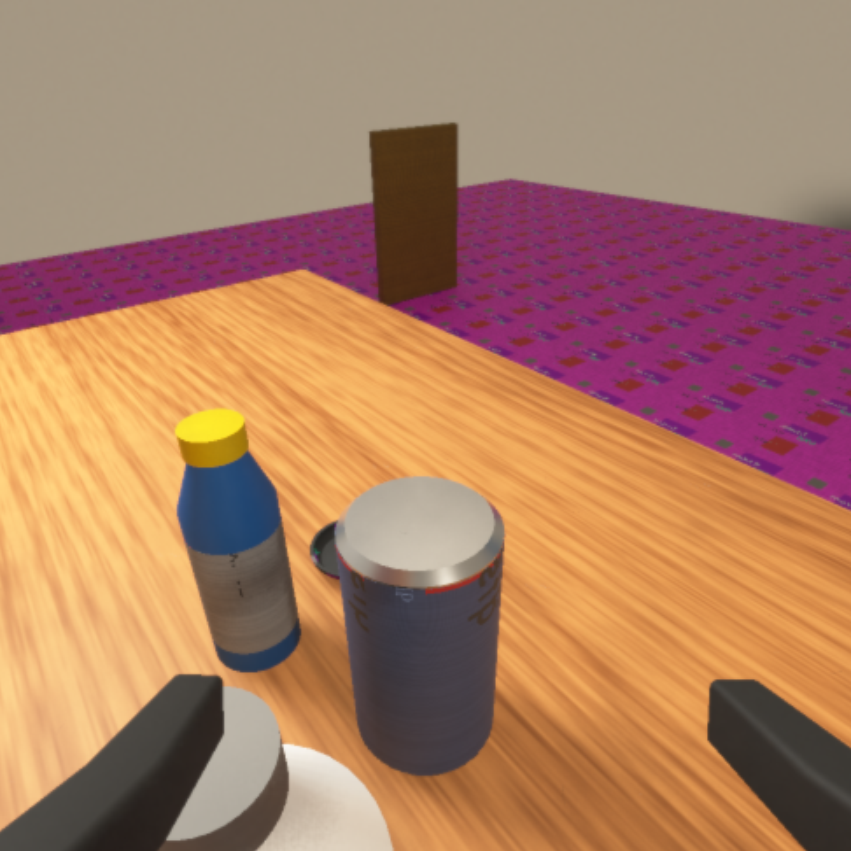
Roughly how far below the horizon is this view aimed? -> approx. 30 deg
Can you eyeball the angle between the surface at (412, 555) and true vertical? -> approx. 90 deg
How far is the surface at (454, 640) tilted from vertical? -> approx. 0 deg
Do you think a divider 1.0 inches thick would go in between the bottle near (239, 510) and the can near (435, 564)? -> yes
